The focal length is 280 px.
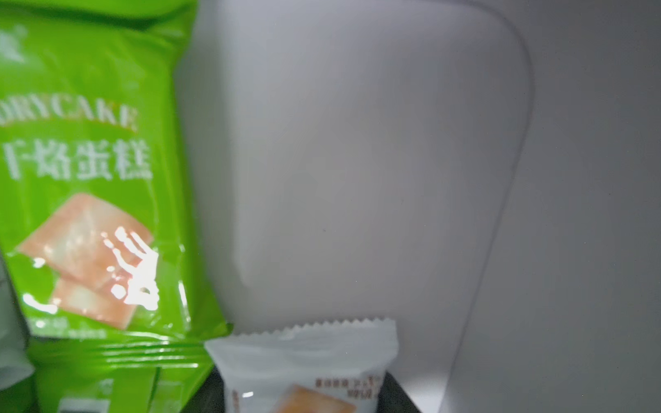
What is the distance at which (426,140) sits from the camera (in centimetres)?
7.4

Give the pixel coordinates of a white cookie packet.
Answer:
(304, 343)

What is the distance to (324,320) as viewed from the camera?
8.8 cm

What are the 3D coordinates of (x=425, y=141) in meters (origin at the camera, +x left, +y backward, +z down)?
(-0.024, -0.074, -0.015)

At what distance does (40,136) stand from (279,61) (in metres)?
0.056

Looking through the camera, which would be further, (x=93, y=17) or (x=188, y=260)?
(x=188, y=260)

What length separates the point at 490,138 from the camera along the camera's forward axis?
0.076 metres

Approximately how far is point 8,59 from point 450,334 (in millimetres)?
132

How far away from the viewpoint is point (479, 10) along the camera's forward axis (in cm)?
6.6

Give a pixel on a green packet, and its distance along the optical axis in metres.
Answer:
[74, 173], 0.059 metres

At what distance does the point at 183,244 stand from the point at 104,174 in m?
0.024

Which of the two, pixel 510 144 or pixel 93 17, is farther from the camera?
pixel 510 144

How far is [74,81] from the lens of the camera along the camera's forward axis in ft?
0.174

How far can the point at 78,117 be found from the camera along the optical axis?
0.182 ft

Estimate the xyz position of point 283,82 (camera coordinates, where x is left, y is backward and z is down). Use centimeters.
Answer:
(1.1, -6.4, -2.7)

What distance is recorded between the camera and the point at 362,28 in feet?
0.207

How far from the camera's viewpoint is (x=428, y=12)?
0.064 meters

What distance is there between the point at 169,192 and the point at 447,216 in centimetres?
7.5
